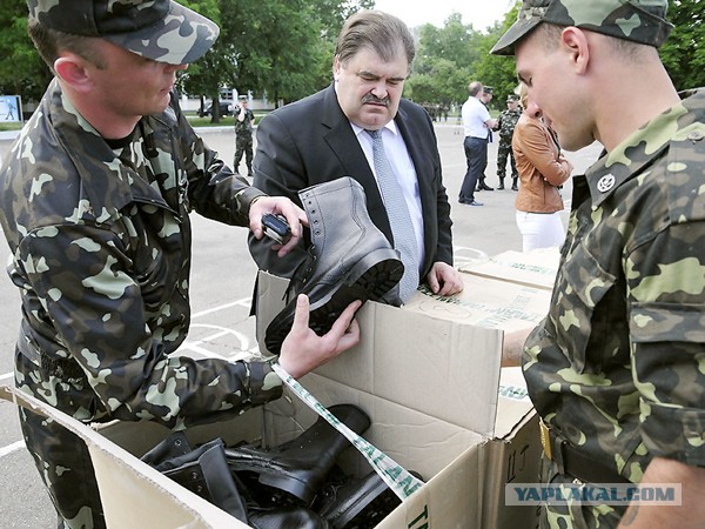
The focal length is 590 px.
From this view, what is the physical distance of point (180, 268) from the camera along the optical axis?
148 centimetres

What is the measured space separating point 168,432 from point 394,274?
0.73 m

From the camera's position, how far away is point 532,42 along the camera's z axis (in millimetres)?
1060

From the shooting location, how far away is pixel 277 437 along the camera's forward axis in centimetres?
173

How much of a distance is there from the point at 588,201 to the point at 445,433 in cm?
59

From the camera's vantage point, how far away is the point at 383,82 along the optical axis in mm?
2035

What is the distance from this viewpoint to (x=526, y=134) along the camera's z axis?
388 cm

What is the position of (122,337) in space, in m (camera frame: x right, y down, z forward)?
(-0.45, 0.14, 1.17)

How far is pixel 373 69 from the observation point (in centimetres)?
201

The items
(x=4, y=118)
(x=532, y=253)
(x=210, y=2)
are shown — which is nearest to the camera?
(x=532, y=253)

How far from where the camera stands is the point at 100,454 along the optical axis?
109 centimetres

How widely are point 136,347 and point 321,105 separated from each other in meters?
1.29

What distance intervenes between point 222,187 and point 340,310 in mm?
670

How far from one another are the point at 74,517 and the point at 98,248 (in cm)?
78

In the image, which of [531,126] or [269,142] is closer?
[269,142]

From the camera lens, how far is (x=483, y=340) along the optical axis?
1169mm

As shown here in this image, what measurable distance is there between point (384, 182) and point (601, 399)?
130 centimetres

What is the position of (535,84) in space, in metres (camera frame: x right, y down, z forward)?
(0.33, -0.33, 1.07)

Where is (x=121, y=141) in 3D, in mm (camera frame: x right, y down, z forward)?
(-528, -281, 1353)

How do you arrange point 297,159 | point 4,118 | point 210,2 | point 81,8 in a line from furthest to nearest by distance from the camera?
1. point 210,2
2. point 4,118
3. point 297,159
4. point 81,8

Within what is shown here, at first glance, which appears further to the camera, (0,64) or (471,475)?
(0,64)

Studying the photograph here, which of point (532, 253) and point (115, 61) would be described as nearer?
point (115, 61)

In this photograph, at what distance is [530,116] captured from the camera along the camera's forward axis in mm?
3752
